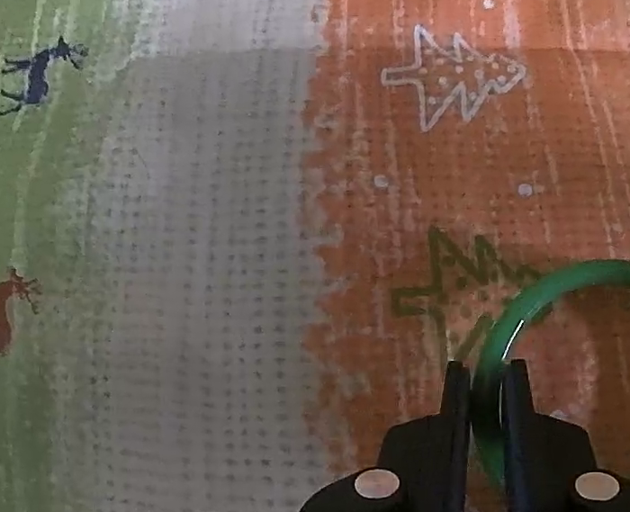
What's farther from the viewpoint: the striped patterned cloth at (187, 156) or the spot at pixel (85, 6)?
[A] the spot at pixel (85, 6)
[B] the striped patterned cloth at (187, 156)
[A] the spot at pixel (85, 6)
depth of the spot at pixel (207, 214)
[A] 10 cm
[B] 15 cm
[B] 15 cm
Depth to the spot at pixel (541, 169), please.
[A] 14 cm
[B] 60 cm
[C] 29 cm
[A] 14 cm
What's the distance to the spot at pixel (136, 180) from the camera position?
[A] 2 cm
[B] 8 cm
[C] 15 cm
[D] 4 cm
[C] 15 cm
